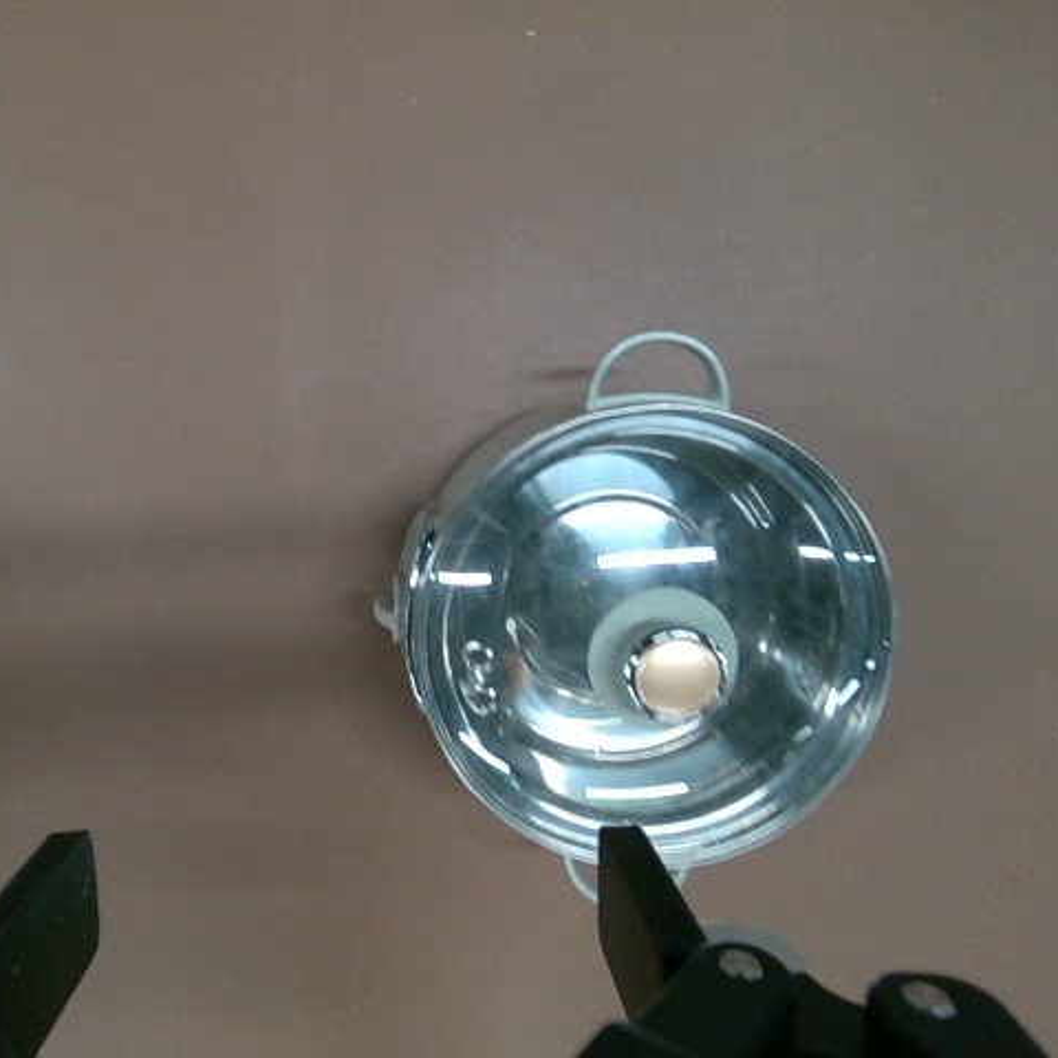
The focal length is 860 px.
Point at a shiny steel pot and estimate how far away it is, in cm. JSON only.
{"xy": [635, 611], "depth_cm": 40.0}
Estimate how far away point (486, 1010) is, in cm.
60.6
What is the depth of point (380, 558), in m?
0.567
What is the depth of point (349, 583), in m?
0.569
